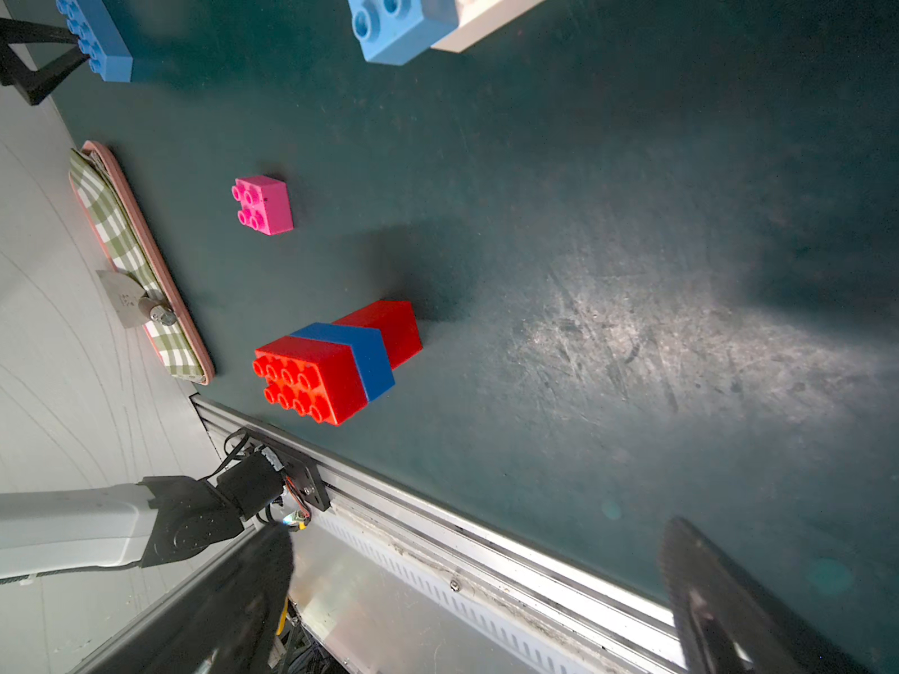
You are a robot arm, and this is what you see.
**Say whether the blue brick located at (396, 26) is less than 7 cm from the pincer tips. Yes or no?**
No

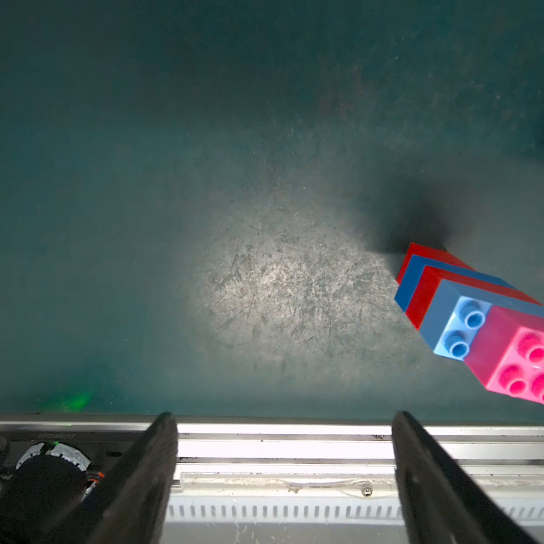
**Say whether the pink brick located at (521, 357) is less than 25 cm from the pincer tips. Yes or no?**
Yes

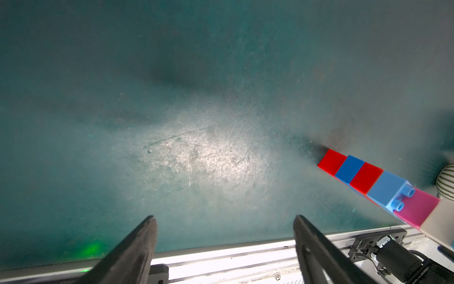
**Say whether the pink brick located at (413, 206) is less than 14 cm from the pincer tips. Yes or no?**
No

